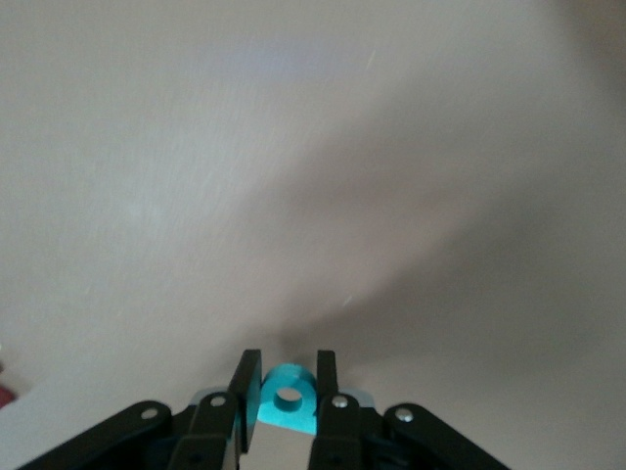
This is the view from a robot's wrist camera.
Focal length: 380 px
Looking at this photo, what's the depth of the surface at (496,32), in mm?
154 mm
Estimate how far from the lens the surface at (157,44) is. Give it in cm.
16.0 cm
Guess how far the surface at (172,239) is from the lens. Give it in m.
0.174 m
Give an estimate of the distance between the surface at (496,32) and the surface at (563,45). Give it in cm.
2.8 cm
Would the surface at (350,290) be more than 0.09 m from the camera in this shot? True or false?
true
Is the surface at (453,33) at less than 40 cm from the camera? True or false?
true
